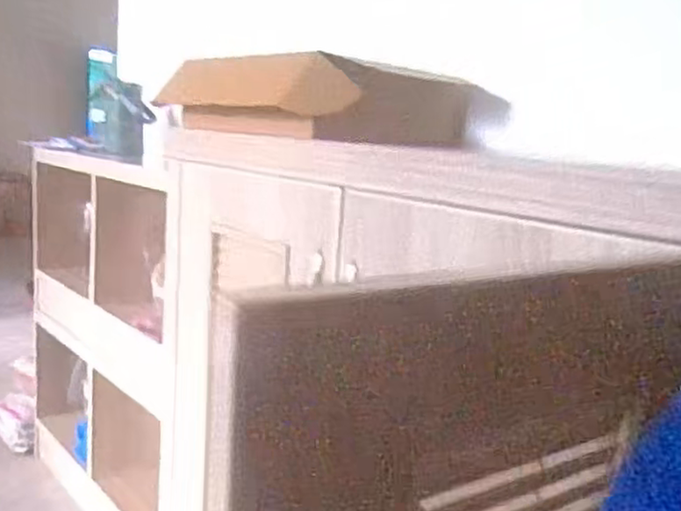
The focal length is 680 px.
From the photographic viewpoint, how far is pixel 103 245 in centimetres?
158.5

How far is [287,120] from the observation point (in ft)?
3.046

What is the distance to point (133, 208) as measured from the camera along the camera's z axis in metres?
1.602

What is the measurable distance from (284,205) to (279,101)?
5.65 inches

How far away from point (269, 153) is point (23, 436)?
1505 mm

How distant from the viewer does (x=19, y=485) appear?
214.3 centimetres

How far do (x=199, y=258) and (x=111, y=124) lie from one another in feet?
2.895

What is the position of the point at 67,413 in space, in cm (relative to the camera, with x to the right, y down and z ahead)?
(-79.7, 45.9, 198.7)

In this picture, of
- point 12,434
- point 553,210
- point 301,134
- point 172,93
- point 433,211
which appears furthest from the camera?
point 12,434

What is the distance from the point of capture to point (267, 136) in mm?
978

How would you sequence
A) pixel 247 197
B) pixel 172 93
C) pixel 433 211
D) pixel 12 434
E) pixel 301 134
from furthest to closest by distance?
1. pixel 12 434
2. pixel 172 93
3. pixel 247 197
4. pixel 301 134
5. pixel 433 211

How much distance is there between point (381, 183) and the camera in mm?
764

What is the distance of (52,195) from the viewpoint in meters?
1.899

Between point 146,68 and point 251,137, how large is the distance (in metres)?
1.267

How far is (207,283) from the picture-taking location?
108.5 centimetres

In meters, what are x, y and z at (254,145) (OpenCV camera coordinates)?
(-0.126, -0.162, 1.002)

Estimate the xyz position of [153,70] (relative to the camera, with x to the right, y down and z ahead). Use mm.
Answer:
(-579, -571, 2104)

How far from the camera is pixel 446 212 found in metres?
0.691

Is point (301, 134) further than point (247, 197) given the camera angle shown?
No

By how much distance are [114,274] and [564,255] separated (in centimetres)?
125.5

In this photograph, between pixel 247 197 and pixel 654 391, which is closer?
pixel 654 391

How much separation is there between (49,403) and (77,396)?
8.1cm
